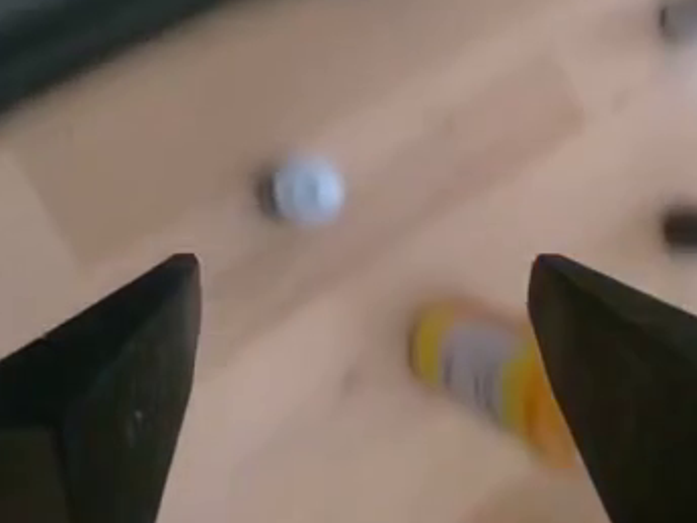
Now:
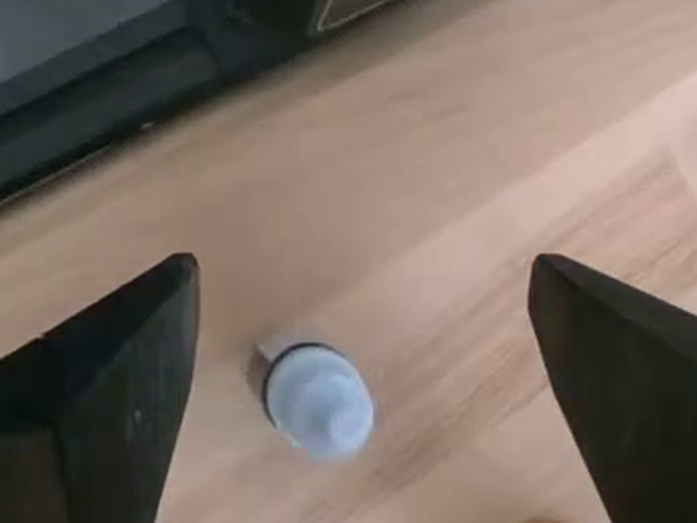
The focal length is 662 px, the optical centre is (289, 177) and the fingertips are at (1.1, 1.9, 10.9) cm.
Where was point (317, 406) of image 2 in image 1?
[310, 181]
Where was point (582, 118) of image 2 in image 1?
[492, 21]
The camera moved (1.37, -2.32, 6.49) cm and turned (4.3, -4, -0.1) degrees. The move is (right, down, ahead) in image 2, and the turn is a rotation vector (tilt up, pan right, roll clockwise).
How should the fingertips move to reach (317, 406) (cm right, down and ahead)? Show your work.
Match in image 1: (310, 181)
Lens distortion: small
Corrected for the turn = (310, 181) rotated by (-4.3, 4, 0.1) degrees = (357, 231)
Shift in y = 231 - 406 = -175 px
Pixels from centre = 231 - 177 = 54 px
Depth = (focal length * move down - pixels from centre * move ahead) / shift = (662 * (-2.32) - 54 * 6.49) / (-175) = (-1535.84 - 350.46) / (-175) = -1886.3 / (-175) = 10.8 cm
Right of the camera = (x - centre x) * depth / focal length = (317 - 289) * 10.8 / 662 = 0.5 cm
Down from the camera = (y - centre y) * depth / focal length = (406 - 177) * 10.8 / 662 = 3.7 cm
From the fingertips = (right, down, depth) - fingertips = (0.5, 3.7, 10.8) - (1.1, 1.9, 10.9) = (-0.6, 1.8, -0.1) cm
Between the fingers? maybe
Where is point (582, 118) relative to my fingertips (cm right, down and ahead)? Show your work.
Match in image 1: (492, 21)
Lens distortion: small
Corrected for the turn = (492, 21) rotated by (-4.3, 4, 0.1) degrees = (541, 70)
Shift in y = 70 - 118 = -48 px
Pixels from centre = 70 - 177 = -107 px
Depth = (focal length * move down - pixels from centre * move ahead) / shift = (662 * (-2.32) - (-107) * 6.49) / (-48) = (-1535.84 - (-694.43)) / (-48) = -841.41 / (-48) = 17.5 cm
Right of the camera = (x - centre x) * depth / focal length = (582 - 289) * 17.5 / 662 = 7.7 cm
Down from the camera = (y - centre y) * depth / focal length = (118 - 177) * 17.5 / 662 = -1.6 cm
From the fingertips = (right, down, depth) - fingertips = (7.7, -1.6, 17.5) - (1.1, 1.9, 10.9) = (6.6, -3.5, 6.6) cm
Between the fingers? no
